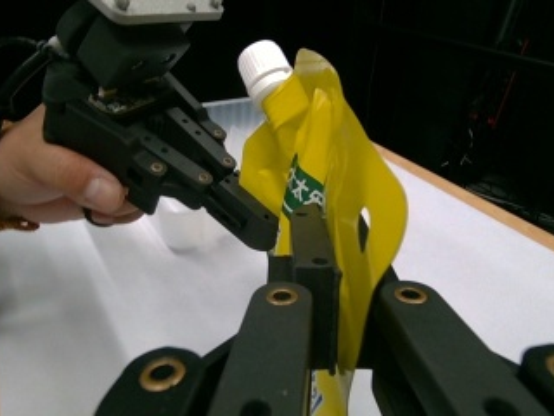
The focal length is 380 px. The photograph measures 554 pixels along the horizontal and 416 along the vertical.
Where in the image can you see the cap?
(264, 66)

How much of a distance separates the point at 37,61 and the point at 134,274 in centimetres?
19.6

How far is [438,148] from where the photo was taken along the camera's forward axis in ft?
5.166

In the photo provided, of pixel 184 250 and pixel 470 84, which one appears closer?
pixel 184 250

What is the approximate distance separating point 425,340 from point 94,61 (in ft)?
0.590

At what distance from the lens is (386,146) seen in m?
1.665

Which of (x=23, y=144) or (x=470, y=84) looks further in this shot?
(x=470, y=84)

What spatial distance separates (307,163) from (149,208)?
0.371 feet

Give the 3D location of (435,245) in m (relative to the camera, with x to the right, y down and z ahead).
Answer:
(0.175, 0.041, 0.409)

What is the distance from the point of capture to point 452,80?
1428 mm

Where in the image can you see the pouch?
[340,163]

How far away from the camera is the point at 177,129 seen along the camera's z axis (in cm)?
20.8

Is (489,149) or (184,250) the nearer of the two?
(184,250)

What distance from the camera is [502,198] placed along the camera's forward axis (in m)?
1.803

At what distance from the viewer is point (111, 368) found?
263mm

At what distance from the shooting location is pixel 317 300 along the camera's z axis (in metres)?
0.076

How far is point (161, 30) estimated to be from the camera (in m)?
0.173

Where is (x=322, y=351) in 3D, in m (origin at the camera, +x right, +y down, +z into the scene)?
(0.009, 0.029, 0.076)

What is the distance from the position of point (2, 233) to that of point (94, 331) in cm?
16.6
